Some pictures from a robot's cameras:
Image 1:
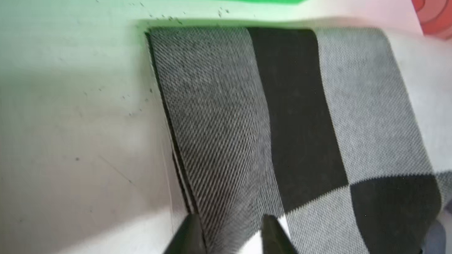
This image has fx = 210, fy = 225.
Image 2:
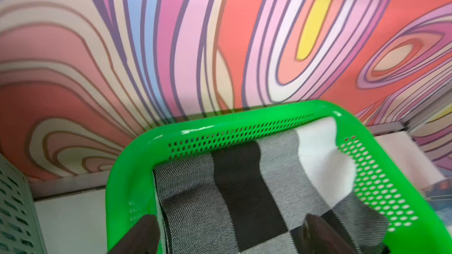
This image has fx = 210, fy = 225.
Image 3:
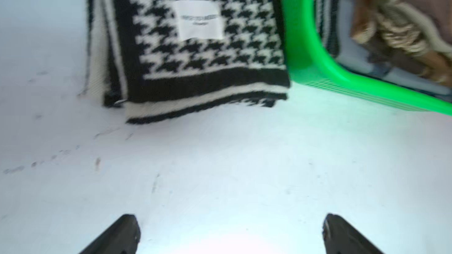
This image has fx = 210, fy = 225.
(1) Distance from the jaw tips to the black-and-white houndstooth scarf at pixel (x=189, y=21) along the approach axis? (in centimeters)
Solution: About 16.4 centimetres, forward only.
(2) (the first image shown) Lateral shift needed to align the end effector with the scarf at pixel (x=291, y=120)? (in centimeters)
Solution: Looks like 5.2 centimetres to the right.
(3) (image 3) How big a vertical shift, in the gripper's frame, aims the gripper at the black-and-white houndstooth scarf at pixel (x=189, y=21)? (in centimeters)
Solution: 6.8 centimetres up in the tool frame.
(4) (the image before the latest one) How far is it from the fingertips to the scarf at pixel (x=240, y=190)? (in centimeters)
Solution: Distance is 21.6 centimetres.
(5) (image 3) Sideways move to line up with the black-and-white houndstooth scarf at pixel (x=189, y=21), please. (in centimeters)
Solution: About 4.0 centimetres to the left.
